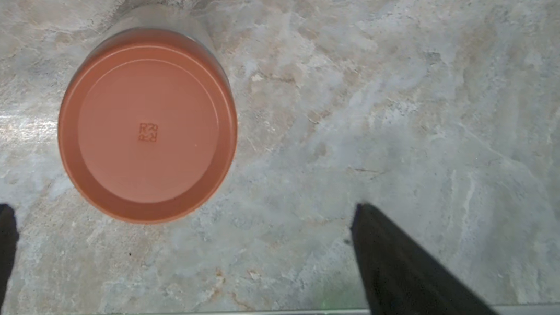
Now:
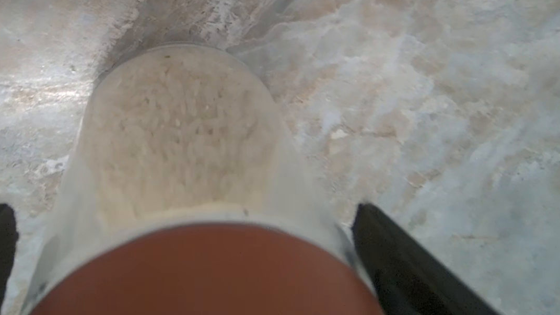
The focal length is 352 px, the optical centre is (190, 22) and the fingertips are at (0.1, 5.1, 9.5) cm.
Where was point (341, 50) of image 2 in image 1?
[252, 19]
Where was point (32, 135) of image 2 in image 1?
[64, 65]
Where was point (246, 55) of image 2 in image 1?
[195, 19]
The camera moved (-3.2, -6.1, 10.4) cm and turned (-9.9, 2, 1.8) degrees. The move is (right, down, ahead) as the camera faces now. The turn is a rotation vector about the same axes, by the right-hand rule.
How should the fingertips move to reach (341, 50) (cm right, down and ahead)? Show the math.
Same point in image 1: (252, 19)
Lens distortion: small
Corrected for the turn = (252, 19) rotated by (9.9, -2, -1.8) degrees = (239, -44)
Disparity in x = 239 - 341 = -102 px
Pixels from centre = 239 - 190 = 49 px
Depth = (focal length * move right - pixels from centre * move ahead) / disparity = (352 * (-3.2) - 49 * 10.4) / (-102) = (-1126.4 - 509.6) / (-102) = -1636 / (-102) = 16.0 cm
Right of the camera = (x - centre x) * depth / focal length = (341 - 190) * 16.0 / 352 = 6.9 cm
Down from the camera = (y - centre y) * depth / focal length = (50 - 22) * 16.0 / 352 = 1.3 cm
Offset = (right, down, depth) - fingertips = (6.9, 1.3, 16.0) - (0.1, 5.1, 9.5) = (6.8, -3.8, 6.5) cm
Between the fingers? no
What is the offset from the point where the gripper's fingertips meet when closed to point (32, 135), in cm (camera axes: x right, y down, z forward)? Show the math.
Same point in image 1: (64, 65)
Lens distortion: small
Corrected for the turn = (64, 65) rotated by (9.9, -2, -1.8) degrees = (51, 8)
Disparity in y = 8 - 135 = -127 px
Pixels from centre = 8 - 22 = -14 px
Depth = (focal length * move down - pixels from centre * move ahead) / disparity = (352 * (-6.1) - (-14) * 10.4) / (-127) = (-2147.2 - (-145.6)) / (-127) = -2001.6 / (-127) = 15.8 cm
Right of the camera ≈ -7.0 cm
Down from the camera ≈ 4.7 cm
Offset = (right, down, depth) - fingertips = (-7.0, 4.7, 15.8) - (0.1, 5.1, 9.5) = (-7.1, -0.4, 6.3) cm
Between the fingers? no
